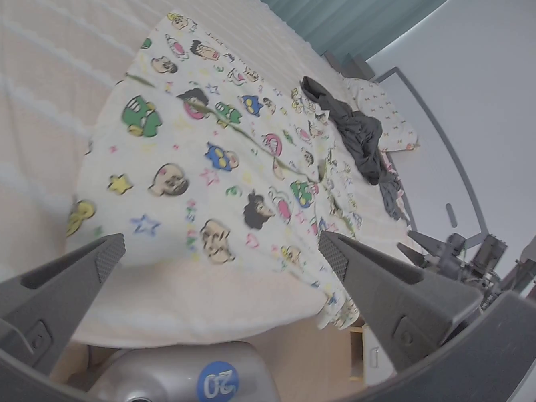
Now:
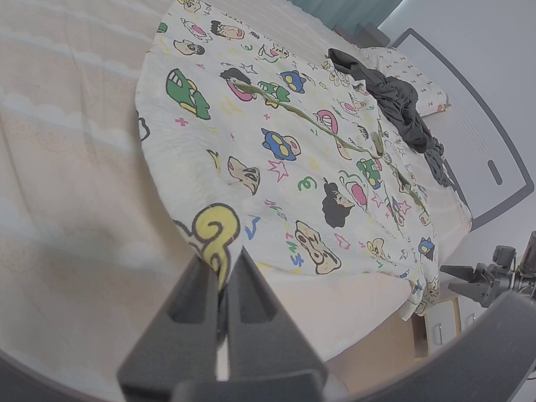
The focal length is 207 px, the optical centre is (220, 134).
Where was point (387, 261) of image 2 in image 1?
[297, 267]
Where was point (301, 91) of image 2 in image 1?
[257, 114]
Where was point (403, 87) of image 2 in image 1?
[368, 122]
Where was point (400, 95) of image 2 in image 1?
[364, 130]
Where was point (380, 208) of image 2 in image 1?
[303, 223]
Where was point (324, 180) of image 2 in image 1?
[251, 191]
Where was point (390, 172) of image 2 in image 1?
[325, 196]
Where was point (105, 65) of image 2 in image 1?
[93, 74]
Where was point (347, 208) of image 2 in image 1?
[265, 217]
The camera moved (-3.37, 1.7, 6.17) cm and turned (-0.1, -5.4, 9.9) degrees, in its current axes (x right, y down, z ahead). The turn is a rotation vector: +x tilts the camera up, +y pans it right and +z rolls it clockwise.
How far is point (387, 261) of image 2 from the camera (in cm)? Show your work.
Same point in image 1: (297, 267)
Lens distortion: too large to triangulate
Depth by eye ~ 18.3 cm
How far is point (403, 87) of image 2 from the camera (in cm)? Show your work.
Same point in image 1: (368, 122)
Lens distortion: too large to triangulate
Depth by eye ~ 56.2 cm
